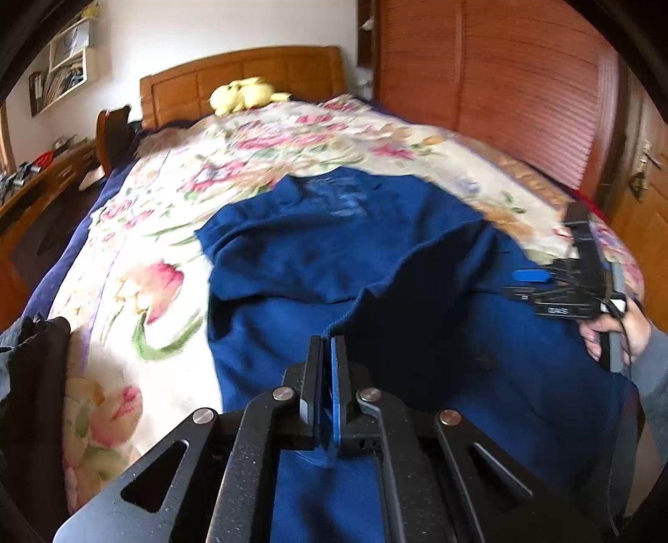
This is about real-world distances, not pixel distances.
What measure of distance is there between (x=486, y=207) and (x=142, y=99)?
74.34 inches

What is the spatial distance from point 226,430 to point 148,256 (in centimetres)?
41.2

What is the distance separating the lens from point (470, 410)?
17.4 centimetres

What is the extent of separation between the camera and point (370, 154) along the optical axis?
0.648 metres

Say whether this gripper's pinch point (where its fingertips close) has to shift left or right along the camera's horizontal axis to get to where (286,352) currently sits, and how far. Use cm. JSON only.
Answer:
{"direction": "left", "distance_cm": 3.9}

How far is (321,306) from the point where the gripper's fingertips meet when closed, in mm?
140

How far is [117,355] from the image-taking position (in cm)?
22.8

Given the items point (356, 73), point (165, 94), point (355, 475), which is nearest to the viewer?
point (355, 475)

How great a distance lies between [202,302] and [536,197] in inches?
29.72

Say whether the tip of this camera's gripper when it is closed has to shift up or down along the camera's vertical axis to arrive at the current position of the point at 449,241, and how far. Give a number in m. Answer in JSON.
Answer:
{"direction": "up", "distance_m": 0.085}

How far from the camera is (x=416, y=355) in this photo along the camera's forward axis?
0.695 ft

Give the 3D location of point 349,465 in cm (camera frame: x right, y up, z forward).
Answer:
(1.5, -13.1, 15.0)

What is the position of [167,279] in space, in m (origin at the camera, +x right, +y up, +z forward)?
(-0.230, 0.003, 0.319)

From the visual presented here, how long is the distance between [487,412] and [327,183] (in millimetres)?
460

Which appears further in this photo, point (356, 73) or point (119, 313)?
point (356, 73)

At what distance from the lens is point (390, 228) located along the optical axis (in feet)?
1.222

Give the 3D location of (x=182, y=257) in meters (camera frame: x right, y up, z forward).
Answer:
(-0.225, 0.037, 0.351)

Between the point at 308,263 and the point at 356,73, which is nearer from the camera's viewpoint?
the point at 308,263

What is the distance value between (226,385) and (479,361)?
234 mm

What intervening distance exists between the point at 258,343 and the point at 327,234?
0.622 feet

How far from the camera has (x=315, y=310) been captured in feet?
0.866

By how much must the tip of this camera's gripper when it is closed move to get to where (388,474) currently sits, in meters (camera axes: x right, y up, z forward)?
(0.014, -0.009, -0.085)

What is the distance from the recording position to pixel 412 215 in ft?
1.360

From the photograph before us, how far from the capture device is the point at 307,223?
14.28 inches

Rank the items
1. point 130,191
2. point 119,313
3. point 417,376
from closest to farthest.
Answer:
1. point 417,376
2. point 119,313
3. point 130,191

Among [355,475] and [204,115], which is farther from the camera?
[204,115]

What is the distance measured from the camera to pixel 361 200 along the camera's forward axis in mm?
444
